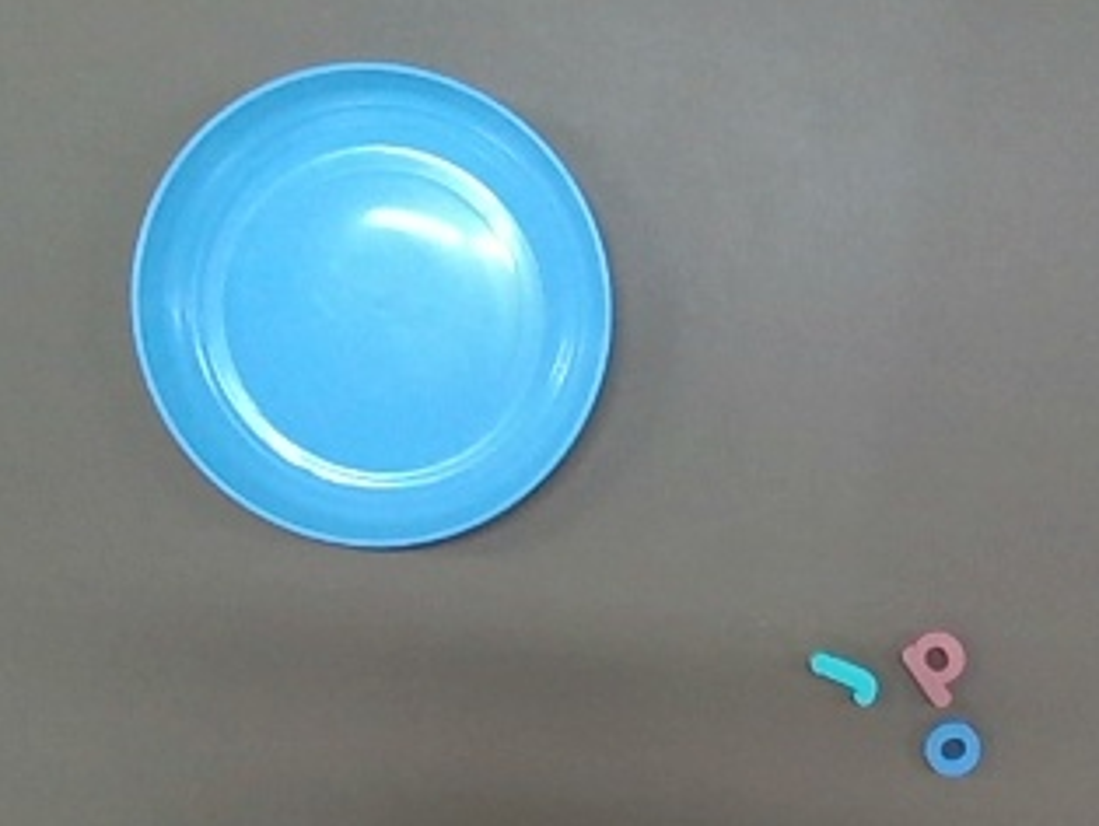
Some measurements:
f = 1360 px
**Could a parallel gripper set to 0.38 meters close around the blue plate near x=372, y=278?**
yes

